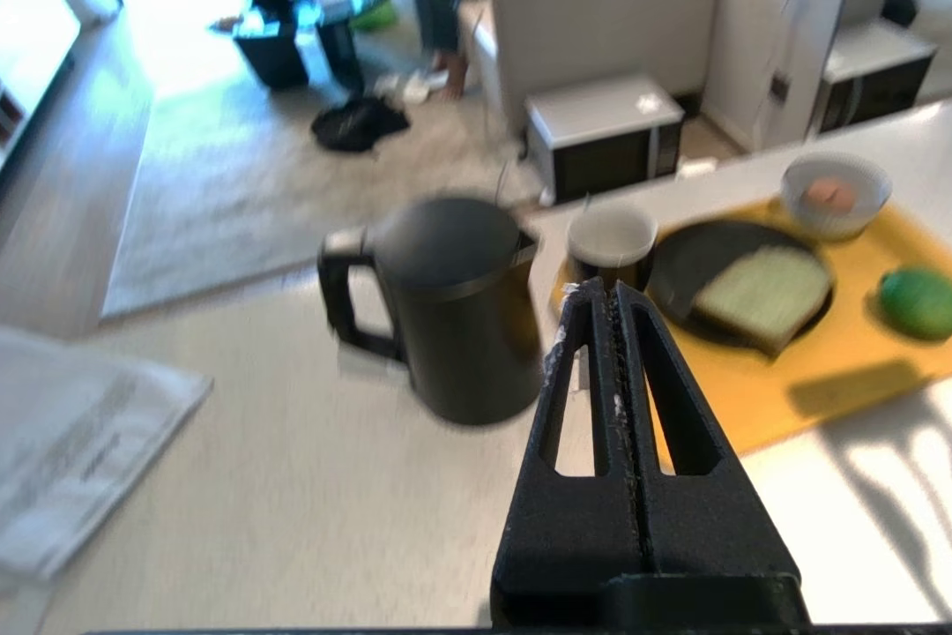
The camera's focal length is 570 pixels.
Question: Does dragging the lime leftward take it away from the middle of the image?
Answer: no

Question: Is this statement false or true: the lime is larger than the kettle in real life?
Answer: false

Question: To swap the places of the lime and the kettle, which way in the image must the kettle move, left or right?
Answer: right

